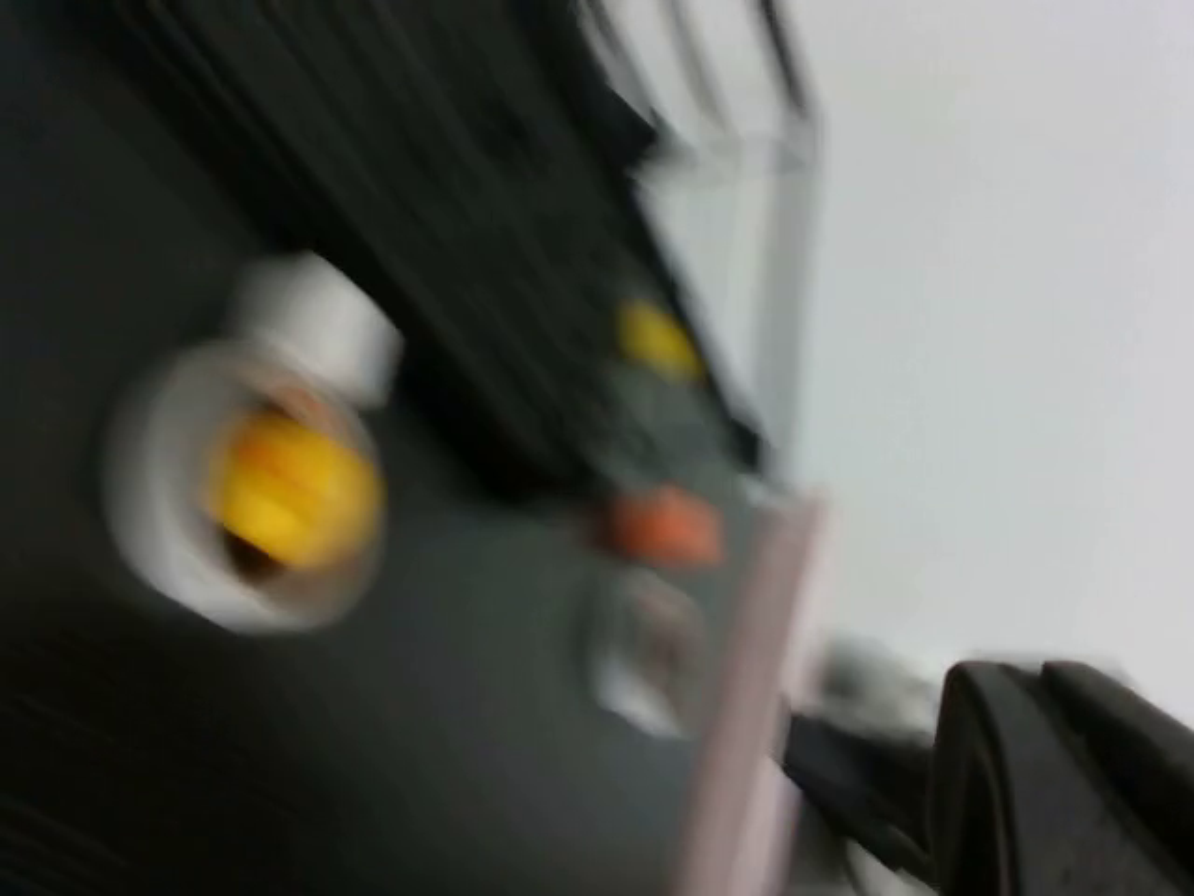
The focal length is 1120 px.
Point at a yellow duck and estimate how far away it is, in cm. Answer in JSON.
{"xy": [293, 488], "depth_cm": 40.8}
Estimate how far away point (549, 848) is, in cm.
60.5
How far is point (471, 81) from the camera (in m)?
0.588
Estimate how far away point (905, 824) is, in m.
0.500
